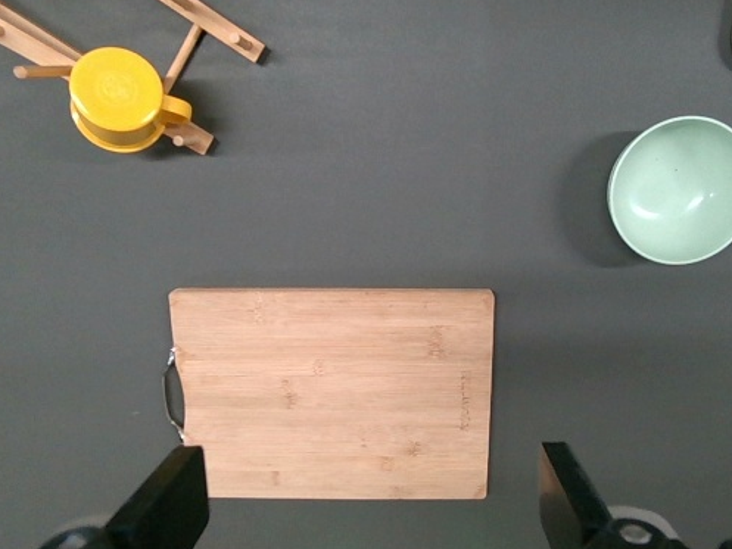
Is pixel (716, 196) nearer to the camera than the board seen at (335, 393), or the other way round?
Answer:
Pixel (716, 196).
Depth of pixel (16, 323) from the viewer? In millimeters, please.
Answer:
633 millimeters.
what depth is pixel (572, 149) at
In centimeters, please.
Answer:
54 centimeters.
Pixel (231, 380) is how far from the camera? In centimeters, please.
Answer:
62 centimeters.
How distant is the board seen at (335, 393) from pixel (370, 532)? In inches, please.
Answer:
7 inches.
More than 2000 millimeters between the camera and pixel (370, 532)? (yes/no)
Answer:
No.
